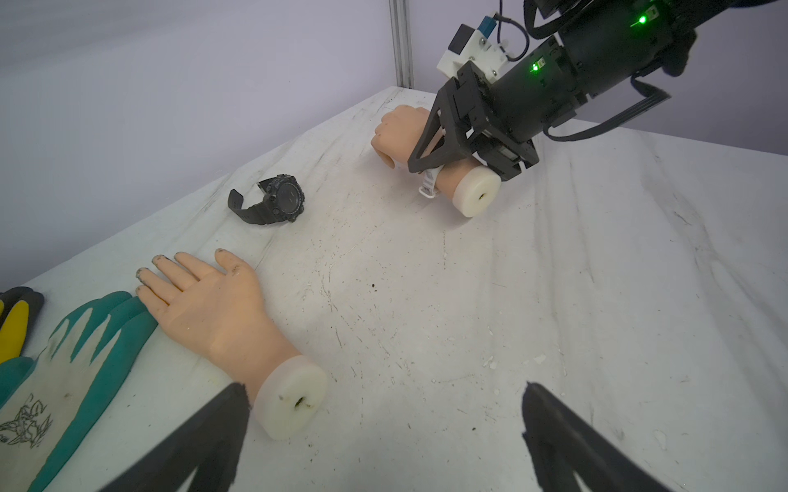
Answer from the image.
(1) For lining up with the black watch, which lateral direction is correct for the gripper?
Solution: left
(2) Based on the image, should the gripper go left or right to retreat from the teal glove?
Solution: right
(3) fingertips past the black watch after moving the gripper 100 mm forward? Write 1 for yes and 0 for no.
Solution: 0
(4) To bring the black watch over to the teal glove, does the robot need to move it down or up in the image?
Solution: down
